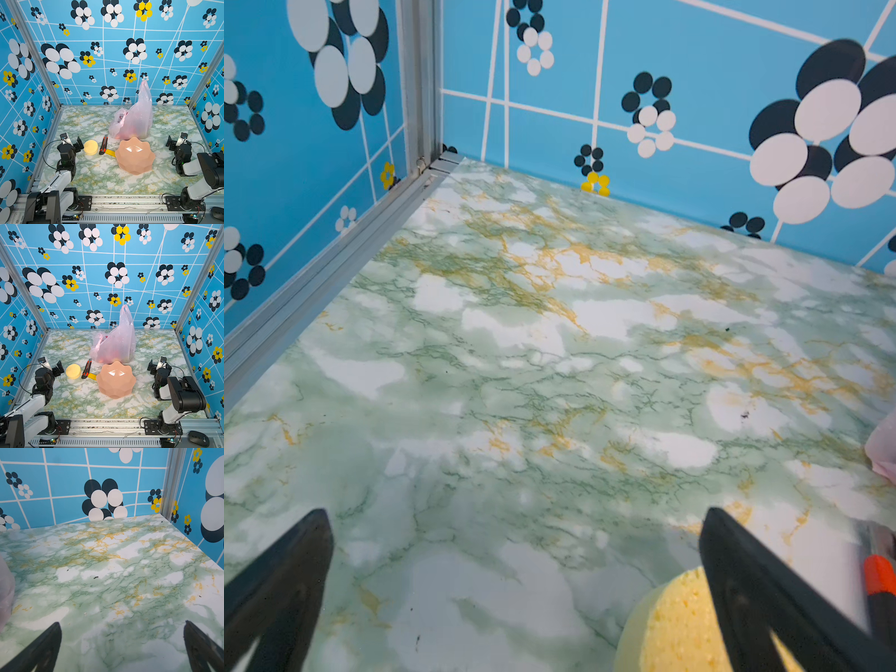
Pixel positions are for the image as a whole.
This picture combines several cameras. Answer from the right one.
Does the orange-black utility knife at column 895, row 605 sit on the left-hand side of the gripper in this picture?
No
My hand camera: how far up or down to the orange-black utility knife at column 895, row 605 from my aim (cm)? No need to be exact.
12 down
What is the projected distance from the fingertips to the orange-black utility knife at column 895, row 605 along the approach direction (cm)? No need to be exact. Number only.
4
